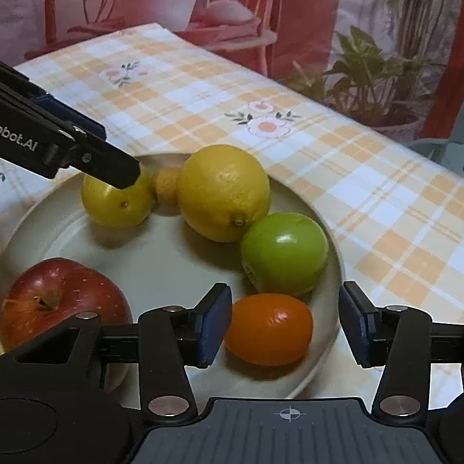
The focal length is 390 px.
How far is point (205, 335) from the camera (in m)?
0.100
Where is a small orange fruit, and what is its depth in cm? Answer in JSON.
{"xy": [269, 331], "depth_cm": 16.9}
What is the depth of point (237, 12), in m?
0.637
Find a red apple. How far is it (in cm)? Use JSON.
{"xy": [56, 290], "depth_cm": 13.8}
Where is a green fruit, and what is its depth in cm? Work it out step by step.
Location: (284, 247)
Edges: (241, 247), (327, 258)
Apparent size = √((327 - 241)² + (258 - 247)²) = 87 px
Physical size ≈ 4.5 cm
Distance from the camera = focal length × physical size / apparent size = 390 × 4.5 / 87 = 20.2 cm
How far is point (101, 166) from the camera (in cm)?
18.3
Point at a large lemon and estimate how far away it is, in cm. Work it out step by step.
Location: (223, 185)
Edges: (188, 223), (255, 159)
Apparent size = √((255 - 188)² + (223 - 159)²) = 93 px
Physical size ≈ 5.4 cm
Distance from the camera = focal length × physical size / apparent size = 390 × 5.4 / 93 = 22.6 cm
